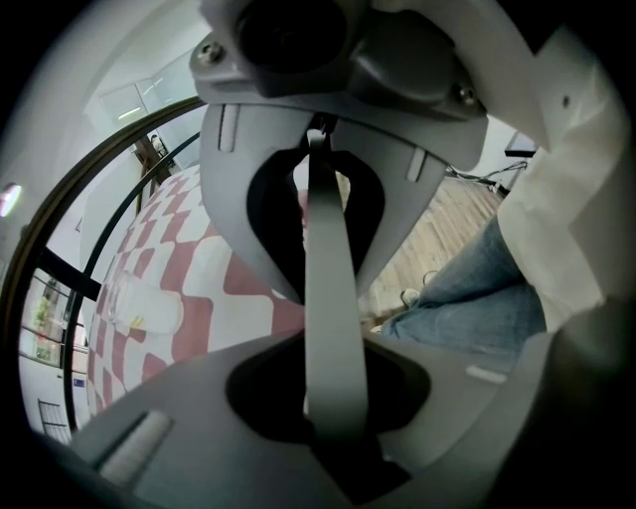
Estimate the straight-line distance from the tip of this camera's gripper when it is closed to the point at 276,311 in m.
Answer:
0.06

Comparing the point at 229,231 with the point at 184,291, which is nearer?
the point at 229,231

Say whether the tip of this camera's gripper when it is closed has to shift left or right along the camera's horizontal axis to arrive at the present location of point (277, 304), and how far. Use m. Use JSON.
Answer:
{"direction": "left", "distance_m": 0.052}

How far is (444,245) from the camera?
984 millimetres

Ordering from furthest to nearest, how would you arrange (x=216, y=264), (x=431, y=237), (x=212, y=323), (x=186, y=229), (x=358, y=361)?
(x=431, y=237) > (x=186, y=229) > (x=216, y=264) > (x=212, y=323) > (x=358, y=361)

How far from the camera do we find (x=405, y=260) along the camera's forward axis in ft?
3.10

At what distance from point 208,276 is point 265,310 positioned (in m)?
0.10

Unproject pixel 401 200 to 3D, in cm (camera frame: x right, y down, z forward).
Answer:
(4.1, -2.7, 6.8)

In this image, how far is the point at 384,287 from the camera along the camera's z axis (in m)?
0.87

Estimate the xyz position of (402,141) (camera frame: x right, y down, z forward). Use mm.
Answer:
(35, -48, 51)

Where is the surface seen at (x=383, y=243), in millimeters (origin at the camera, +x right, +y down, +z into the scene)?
(36, -6, 85)

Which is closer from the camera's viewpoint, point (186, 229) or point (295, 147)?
point (295, 147)

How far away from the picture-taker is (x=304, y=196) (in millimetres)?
239

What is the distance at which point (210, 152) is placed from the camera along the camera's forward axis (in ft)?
0.16

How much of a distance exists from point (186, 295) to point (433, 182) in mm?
263

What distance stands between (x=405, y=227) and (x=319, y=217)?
0.05 meters

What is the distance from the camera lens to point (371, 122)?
0.04 meters

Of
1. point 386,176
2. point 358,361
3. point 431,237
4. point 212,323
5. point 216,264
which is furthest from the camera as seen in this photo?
point 431,237

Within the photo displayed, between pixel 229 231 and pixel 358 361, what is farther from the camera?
pixel 229 231

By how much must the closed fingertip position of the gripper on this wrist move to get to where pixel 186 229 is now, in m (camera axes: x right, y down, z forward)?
(-0.254, -0.098, 0.105)

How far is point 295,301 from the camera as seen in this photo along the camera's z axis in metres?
0.11

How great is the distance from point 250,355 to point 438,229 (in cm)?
145.6

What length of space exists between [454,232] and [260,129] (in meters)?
1.55

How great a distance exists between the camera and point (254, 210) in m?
0.07

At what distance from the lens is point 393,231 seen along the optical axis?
8.0cm

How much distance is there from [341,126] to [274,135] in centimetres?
2.6

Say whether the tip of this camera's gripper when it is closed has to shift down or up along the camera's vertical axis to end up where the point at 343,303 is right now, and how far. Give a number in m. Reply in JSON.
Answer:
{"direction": "up", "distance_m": 0.035}
